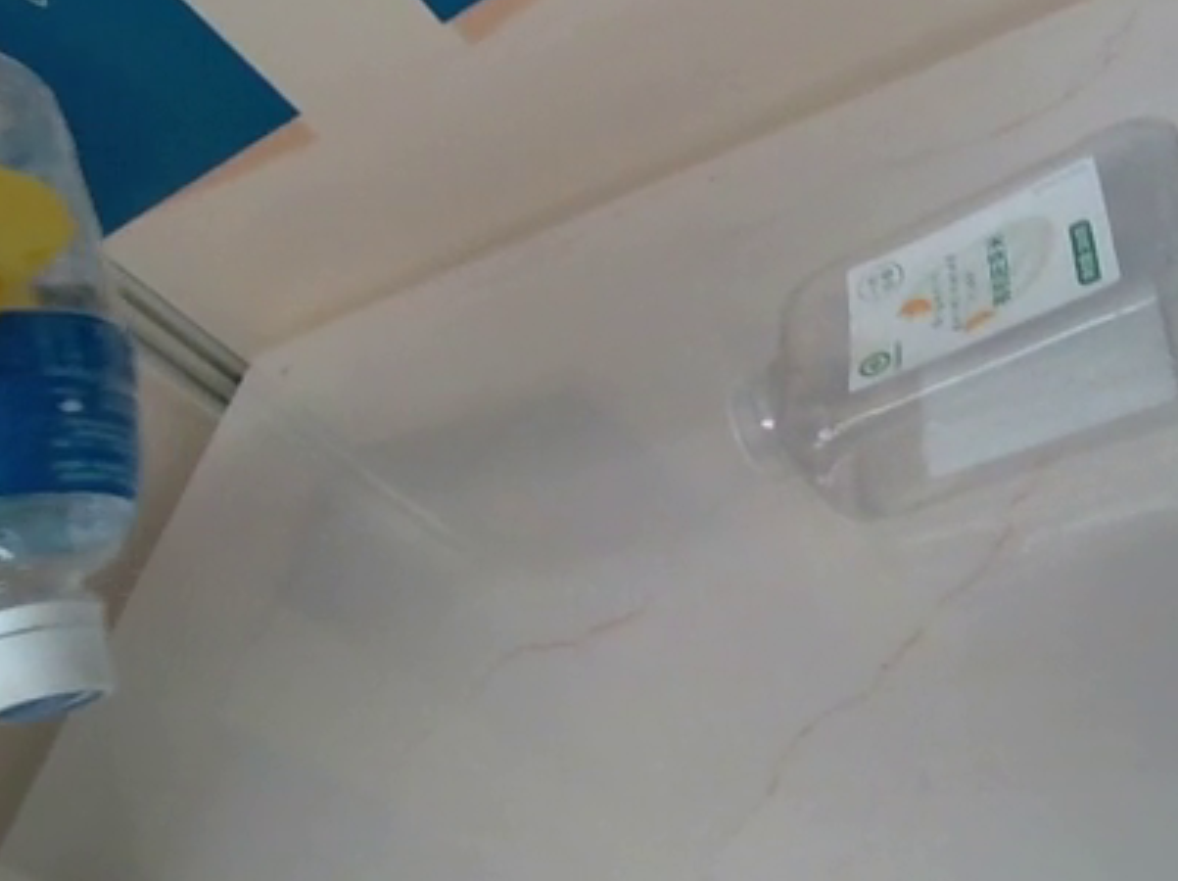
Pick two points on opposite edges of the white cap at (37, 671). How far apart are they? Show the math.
Real size ≈ 2.7 cm
Edge pixels: (21, 605), (49, 716)
Apparent size = √((49 − 21)² + (716 − 605)²) = 114 px
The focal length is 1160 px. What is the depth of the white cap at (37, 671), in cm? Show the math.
Depth = focal length × real size / apparent size = 1160 × 2.7 / 114 = 27.5 cm
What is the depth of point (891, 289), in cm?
38.1
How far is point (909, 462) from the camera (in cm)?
40.4
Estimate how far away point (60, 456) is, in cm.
25.7
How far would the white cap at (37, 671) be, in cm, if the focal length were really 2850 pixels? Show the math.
Depth = focal length × real size / apparent size = 2850 × 2.7 / 114 = 67.5 cm
